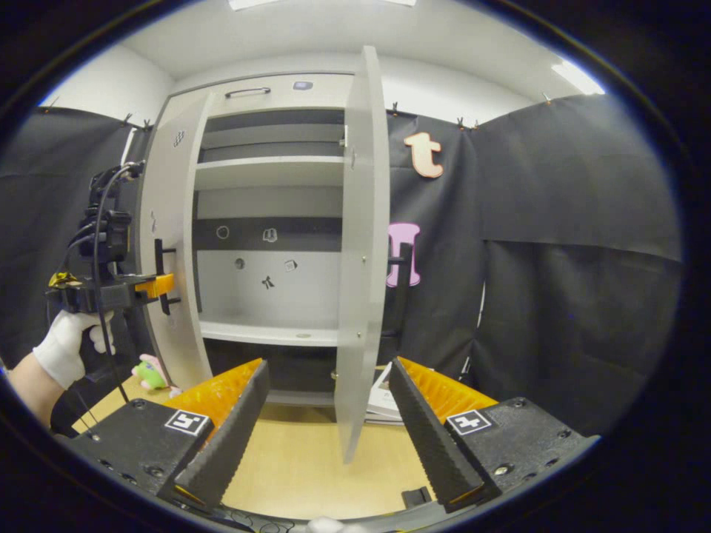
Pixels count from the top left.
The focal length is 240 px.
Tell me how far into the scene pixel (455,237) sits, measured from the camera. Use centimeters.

72.3 centimeters

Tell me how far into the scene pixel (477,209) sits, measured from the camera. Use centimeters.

72.5 centimeters

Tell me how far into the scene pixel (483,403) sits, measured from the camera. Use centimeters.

8.0 centimeters

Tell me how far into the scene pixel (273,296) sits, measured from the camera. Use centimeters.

60.7 centimeters

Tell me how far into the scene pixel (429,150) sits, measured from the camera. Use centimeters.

66.6 centimeters

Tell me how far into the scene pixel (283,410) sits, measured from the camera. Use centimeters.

50.6 centimeters

